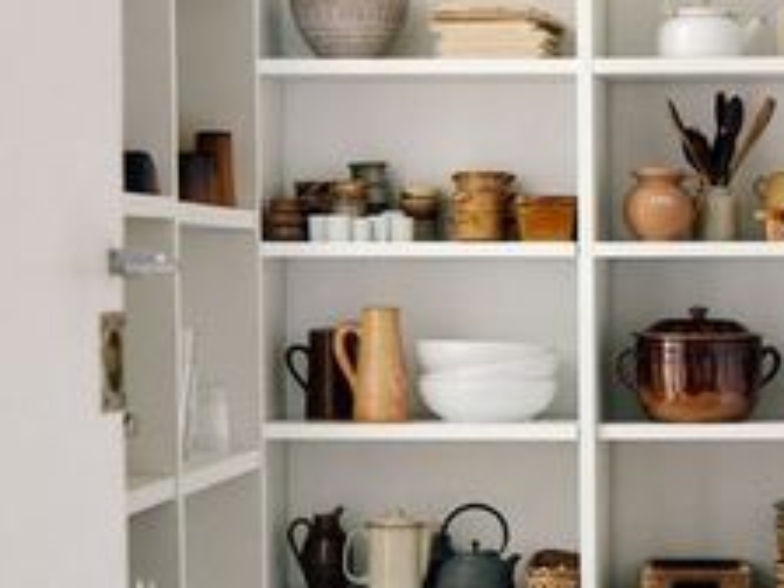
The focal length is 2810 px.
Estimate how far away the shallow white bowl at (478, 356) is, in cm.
563.3
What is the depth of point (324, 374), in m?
5.770
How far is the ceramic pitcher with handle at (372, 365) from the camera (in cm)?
568.4
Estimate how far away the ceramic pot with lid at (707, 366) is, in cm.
557.8
